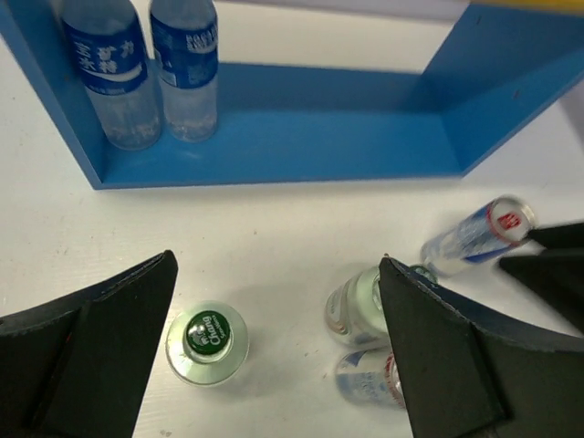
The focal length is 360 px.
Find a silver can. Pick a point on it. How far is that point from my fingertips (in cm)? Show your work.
Where the fingertips would meet: at (276, 263), depth ~ 14.9 cm
Silver can: at (497, 228), depth ~ 34.6 cm
Forward = object depth - fingertip depth = 34.6 - 14.9 = 19.7 cm
Right of the fingertips ~ 20.8 cm
Down from the fingertips ~ -1.1 cm
Distance = sqrt(forward**2 + right**2 + down**2) = sqrt(19.7**2 + 20.8**2 + (-1.1)**2) = 28.7 cm
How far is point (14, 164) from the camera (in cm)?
40.7
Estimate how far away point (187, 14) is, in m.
0.31
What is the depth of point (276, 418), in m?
0.36
